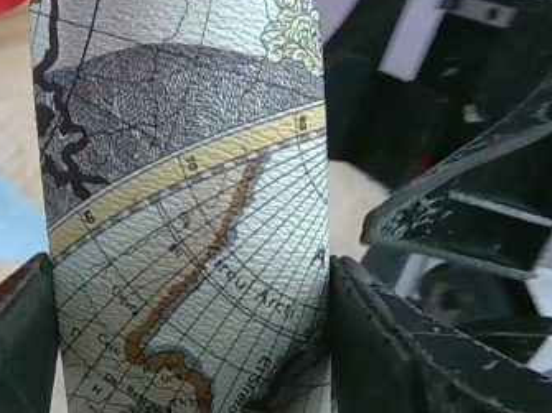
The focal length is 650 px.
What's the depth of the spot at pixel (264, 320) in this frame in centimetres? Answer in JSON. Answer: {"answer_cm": 12.9}
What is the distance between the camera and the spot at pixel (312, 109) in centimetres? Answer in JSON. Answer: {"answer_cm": 12.6}
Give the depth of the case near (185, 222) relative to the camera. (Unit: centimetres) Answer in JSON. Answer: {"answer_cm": 12.1}
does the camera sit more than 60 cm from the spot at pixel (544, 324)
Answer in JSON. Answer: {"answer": false}
